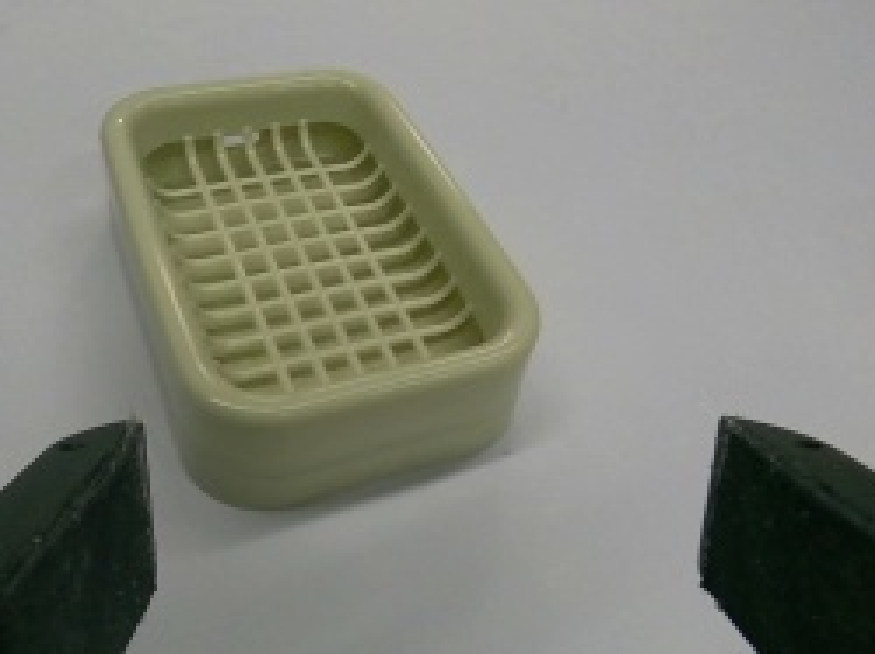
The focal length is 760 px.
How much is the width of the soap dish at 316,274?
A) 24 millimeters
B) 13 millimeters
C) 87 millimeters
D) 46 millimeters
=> C)
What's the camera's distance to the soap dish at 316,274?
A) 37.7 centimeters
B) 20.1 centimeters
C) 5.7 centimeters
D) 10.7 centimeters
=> B)
